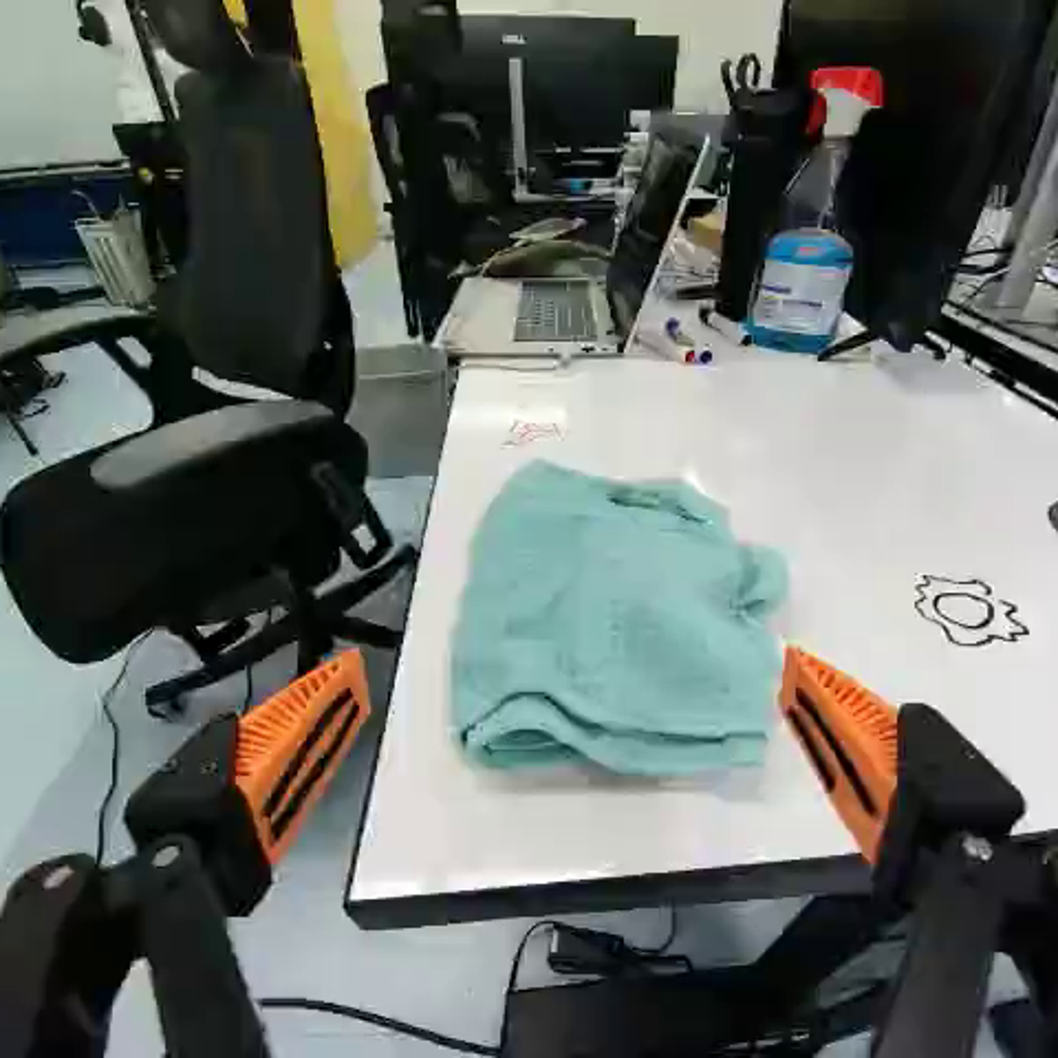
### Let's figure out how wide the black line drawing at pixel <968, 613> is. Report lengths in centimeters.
Approximately 6.3 centimeters.

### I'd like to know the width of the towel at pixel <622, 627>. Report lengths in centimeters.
Approximately 16.9 centimeters.

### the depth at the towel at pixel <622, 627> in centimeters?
Approximately 26.9 centimeters.

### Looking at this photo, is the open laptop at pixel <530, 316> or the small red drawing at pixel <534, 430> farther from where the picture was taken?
The open laptop.

